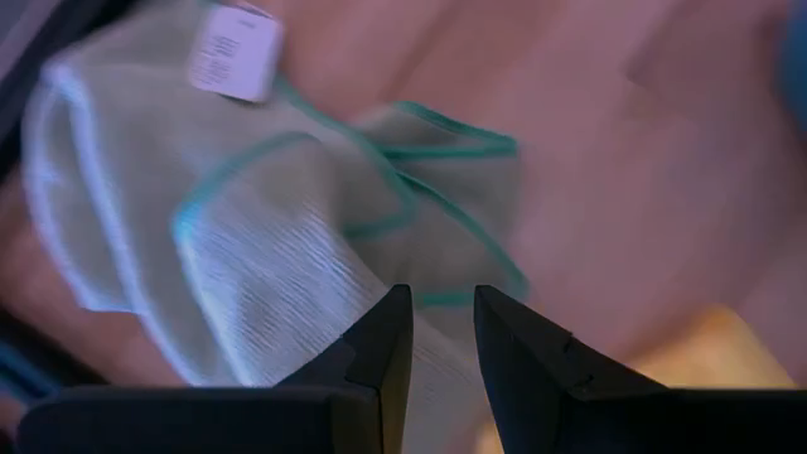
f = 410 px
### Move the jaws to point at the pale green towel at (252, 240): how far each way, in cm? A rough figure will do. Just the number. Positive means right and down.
[-7, 0]

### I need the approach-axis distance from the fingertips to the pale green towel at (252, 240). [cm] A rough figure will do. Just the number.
4

